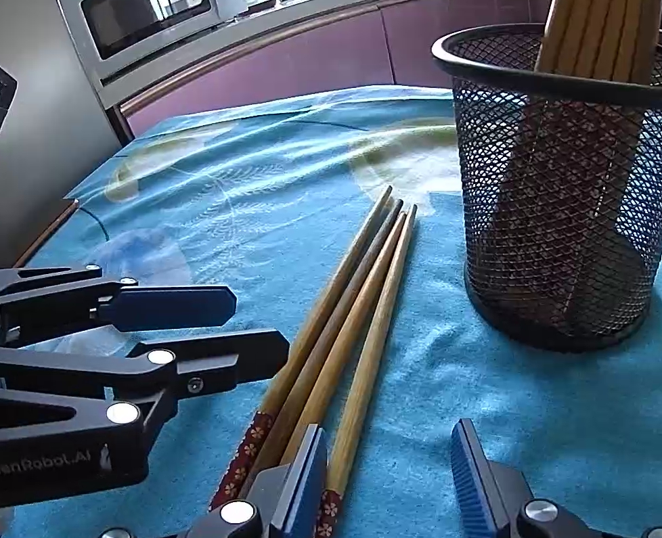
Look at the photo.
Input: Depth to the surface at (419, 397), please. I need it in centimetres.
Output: Somewhere near 13.2 cm.
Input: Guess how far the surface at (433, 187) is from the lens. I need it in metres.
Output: 0.224 m, roughly.
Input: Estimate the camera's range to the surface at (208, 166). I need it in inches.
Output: Maybe 13.1 in.
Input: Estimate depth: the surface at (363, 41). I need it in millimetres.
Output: Looks like 975 mm.
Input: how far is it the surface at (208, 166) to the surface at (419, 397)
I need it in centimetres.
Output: 27.4 cm
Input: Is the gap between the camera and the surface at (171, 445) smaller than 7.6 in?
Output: Yes
